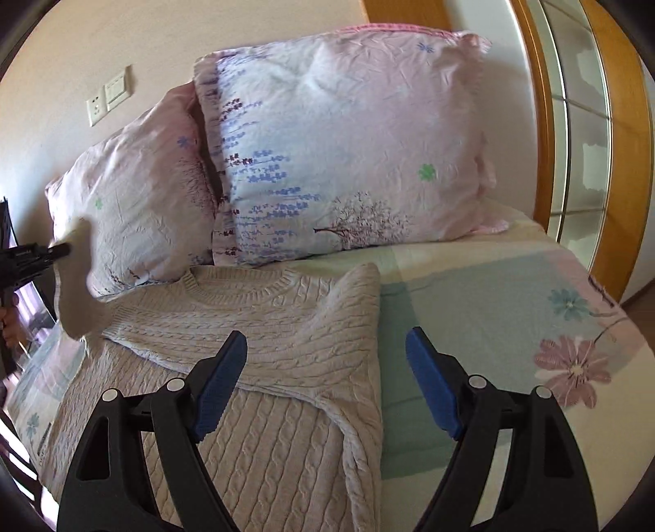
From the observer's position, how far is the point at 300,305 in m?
0.31

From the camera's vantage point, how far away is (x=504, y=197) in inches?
16.70

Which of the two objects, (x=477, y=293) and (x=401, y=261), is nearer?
(x=477, y=293)

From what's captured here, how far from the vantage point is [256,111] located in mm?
307

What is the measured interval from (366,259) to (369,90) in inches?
9.42

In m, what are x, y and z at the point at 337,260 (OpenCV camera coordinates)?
(0.019, -0.016, 0.375)

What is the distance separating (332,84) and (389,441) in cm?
40.0

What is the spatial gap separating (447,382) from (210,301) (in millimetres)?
350

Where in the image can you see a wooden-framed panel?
[581,143]

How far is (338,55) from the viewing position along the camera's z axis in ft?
0.84

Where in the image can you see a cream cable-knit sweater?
(262, 327)

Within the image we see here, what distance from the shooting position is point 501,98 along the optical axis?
12.51 inches

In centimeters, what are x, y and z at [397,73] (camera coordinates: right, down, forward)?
(9.7, -26.4, 25.0)

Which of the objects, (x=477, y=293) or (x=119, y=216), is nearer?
(x=477, y=293)

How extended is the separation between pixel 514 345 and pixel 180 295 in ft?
1.55

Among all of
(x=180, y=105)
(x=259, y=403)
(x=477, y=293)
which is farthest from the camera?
(x=180, y=105)

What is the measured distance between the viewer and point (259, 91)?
0.30 meters

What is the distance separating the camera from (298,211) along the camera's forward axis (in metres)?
0.35

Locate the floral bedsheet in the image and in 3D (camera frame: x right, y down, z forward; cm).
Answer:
[512,307], at (21.5, 4.2, 22.9)

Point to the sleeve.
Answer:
(78, 287)

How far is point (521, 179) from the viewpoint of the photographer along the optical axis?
1.365 ft
